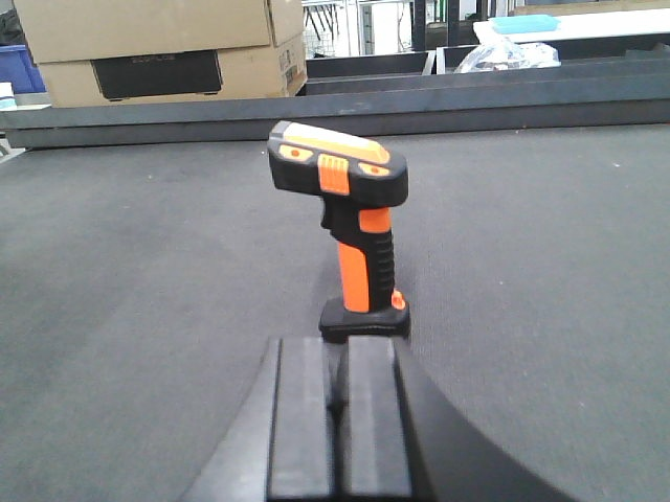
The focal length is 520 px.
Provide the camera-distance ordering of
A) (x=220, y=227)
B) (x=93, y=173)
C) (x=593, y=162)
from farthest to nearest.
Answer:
1. (x=93, y=173)
2. (x=593, y=162)
3. (x=220, y=227)

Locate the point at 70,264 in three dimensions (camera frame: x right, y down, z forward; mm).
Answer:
(-320, 37, 628)

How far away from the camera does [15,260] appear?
2.134 ft

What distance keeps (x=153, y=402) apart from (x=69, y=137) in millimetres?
828

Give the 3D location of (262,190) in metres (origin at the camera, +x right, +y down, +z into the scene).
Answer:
(-0.110, -0.064, 0.773)

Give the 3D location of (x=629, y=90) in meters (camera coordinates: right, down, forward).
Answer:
(0.471, -0.230, 0.836)

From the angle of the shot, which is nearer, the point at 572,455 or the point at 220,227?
the point at 572,455

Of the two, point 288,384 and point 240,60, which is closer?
point 288,384

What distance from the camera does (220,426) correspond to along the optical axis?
382mm

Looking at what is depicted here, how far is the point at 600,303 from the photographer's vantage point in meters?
0.463

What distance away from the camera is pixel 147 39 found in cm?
95.7

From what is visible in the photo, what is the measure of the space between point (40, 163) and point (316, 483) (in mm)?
1101

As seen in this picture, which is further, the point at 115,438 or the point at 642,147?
the point at 642,147

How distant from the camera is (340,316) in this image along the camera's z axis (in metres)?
0.448

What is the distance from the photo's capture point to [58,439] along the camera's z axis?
385mm

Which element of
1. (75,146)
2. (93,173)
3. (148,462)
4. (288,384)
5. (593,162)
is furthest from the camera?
(75,146)

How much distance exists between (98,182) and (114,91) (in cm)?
24.5

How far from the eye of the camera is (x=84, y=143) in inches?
41.73

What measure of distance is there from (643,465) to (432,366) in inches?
5.88

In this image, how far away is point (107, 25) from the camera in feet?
3.130

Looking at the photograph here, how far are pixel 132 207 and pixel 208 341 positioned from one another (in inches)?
14.65

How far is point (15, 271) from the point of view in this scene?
0.625 meters

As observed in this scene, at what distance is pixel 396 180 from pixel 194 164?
617 mm
